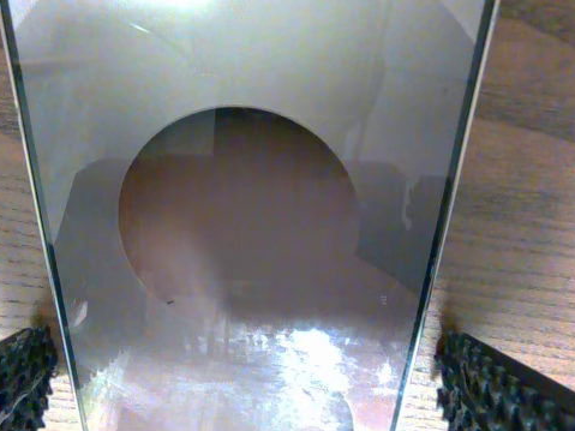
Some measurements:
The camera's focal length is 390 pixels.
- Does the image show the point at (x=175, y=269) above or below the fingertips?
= above
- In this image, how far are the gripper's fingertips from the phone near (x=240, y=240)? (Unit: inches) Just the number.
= 1.4
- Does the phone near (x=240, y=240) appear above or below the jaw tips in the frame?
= above
